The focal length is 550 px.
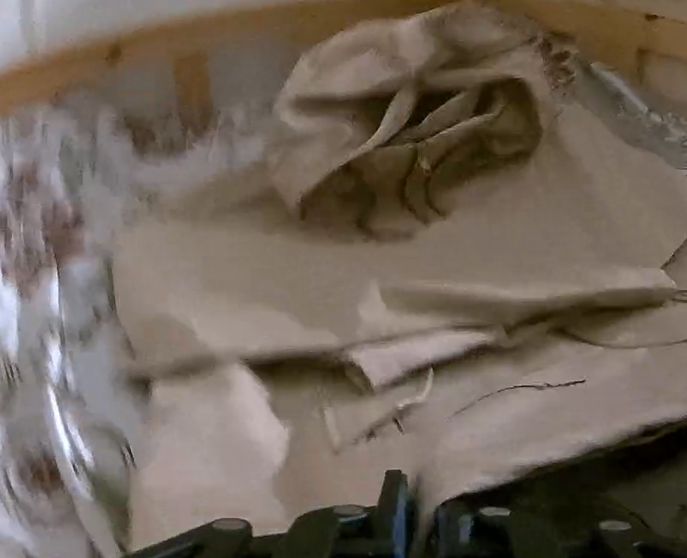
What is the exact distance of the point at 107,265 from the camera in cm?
48.0

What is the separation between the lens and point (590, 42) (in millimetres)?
741

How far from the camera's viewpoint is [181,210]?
53.0 centimetres

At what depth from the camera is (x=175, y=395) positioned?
30.3 cm

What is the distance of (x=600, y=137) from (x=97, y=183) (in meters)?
0.582

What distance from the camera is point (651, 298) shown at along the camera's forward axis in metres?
0.321

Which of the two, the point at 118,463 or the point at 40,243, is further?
the point at 40,243

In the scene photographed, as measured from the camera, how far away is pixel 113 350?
1.275 feet

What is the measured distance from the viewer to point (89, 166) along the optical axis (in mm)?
592

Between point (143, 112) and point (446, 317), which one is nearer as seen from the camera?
point (446, 317)

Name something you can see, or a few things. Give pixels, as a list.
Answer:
- beige garment [491,257]

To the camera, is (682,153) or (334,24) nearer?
(682,153)

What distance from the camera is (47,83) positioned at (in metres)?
0.624

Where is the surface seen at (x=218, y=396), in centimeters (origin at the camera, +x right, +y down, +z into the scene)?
(-7.0, 6.3, 29.5)

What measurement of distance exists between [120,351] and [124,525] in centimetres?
16.9

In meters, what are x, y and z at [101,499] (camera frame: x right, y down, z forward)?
(-0.132, 0.110, 0.253)

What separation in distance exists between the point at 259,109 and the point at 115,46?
0.228m

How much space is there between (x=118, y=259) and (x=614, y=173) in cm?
50.3
